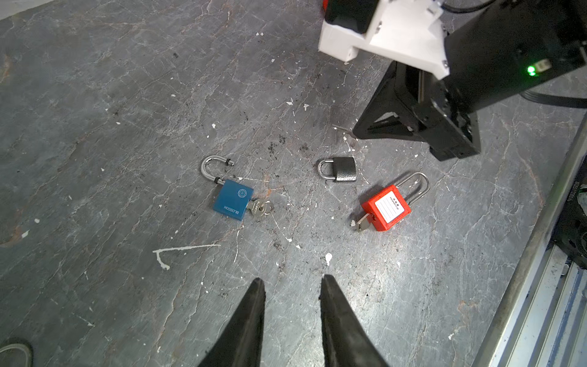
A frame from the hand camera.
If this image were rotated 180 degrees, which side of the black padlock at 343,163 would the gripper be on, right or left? right
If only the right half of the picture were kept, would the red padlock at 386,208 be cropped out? no
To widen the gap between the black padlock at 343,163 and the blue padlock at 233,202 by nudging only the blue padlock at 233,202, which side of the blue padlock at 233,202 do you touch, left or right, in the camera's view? right
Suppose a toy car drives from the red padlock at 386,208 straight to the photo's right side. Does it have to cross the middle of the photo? no
